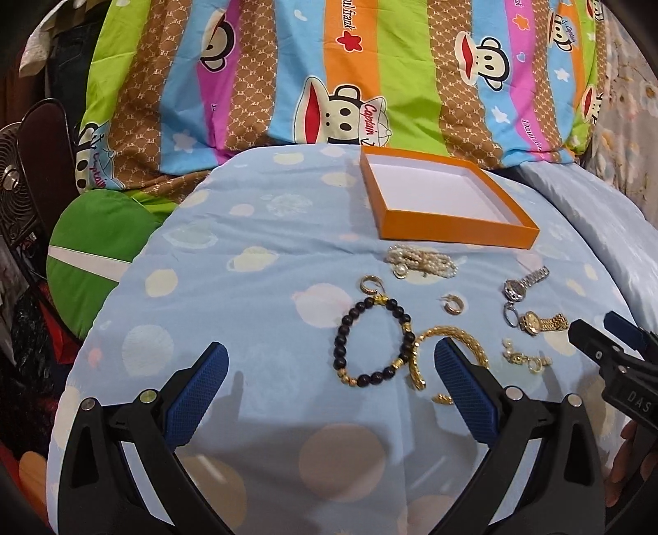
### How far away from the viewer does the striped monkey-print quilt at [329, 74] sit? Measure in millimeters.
437 millimeters.

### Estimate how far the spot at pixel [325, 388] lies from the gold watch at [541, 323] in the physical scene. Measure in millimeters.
196 millimeters.

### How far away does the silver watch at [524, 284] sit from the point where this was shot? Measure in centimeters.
20.0 centimeters.

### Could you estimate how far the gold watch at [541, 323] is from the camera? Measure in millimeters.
164 millimeters.

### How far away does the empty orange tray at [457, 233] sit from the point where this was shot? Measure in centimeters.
23.4 centimeters.

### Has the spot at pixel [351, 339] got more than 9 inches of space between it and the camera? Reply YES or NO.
NO.

